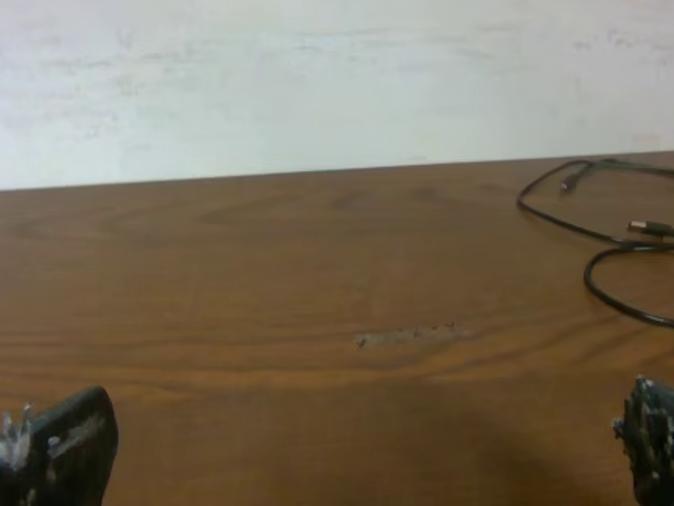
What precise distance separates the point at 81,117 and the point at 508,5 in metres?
0.487

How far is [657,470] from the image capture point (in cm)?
8.2

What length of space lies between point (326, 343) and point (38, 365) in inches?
8.02

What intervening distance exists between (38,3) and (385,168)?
404mm

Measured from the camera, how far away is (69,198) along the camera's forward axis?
60.2cm

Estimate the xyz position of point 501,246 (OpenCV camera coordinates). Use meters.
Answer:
(0.149, -0.006, 0.450)

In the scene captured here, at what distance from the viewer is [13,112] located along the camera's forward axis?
1.919 ft

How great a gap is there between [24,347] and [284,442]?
0.726ft

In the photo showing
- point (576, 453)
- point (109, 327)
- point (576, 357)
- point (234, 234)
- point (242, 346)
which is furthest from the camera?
point (234, 234)

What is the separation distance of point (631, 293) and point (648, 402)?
0.344 metres

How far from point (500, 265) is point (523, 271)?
0.065ft

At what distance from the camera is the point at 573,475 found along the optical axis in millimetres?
258

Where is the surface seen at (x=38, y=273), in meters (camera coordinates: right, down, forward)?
(-0.270, 0.018, 0.466)

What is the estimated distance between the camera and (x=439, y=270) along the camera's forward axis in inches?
16.77

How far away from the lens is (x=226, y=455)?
11.32 inches

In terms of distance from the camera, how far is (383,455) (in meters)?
0.279

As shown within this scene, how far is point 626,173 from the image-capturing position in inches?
22.04

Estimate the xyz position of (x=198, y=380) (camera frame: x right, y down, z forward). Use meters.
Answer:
(-0.091, 0.084, 0.337)

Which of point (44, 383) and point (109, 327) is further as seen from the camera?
point (109, 327)

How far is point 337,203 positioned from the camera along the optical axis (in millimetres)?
545

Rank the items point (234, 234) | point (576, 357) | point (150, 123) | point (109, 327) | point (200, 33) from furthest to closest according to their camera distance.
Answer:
point (150, 123) → point (200, 33) → point (234, 234) → point (109, 327) → point (576, 357)

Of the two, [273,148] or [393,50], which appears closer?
[393,50]
